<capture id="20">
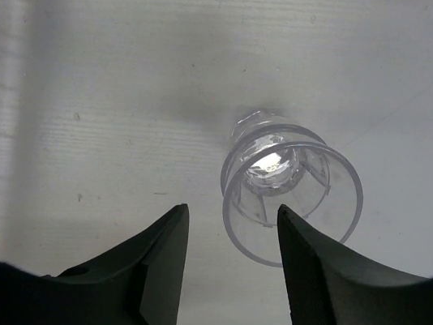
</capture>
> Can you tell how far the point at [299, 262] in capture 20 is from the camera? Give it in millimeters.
94 mm
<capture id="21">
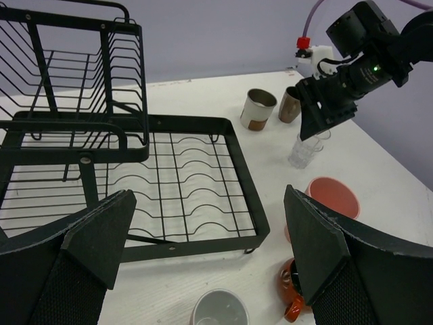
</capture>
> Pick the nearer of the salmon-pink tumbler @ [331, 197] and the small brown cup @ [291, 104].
The salmon-pink tumbler
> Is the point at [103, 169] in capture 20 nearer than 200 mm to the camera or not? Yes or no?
No
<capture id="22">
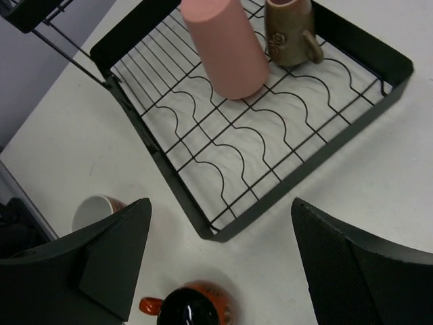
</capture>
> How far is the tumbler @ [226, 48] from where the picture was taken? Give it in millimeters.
289 mm
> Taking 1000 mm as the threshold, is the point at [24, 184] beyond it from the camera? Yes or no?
No
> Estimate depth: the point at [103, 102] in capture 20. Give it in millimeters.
228 mm
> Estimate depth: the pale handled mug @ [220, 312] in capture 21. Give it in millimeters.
343 mm
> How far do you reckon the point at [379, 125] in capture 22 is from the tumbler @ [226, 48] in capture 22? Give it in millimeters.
208 mm
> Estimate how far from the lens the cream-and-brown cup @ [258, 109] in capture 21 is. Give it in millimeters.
633 mm
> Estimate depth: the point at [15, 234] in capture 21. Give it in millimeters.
372 mm
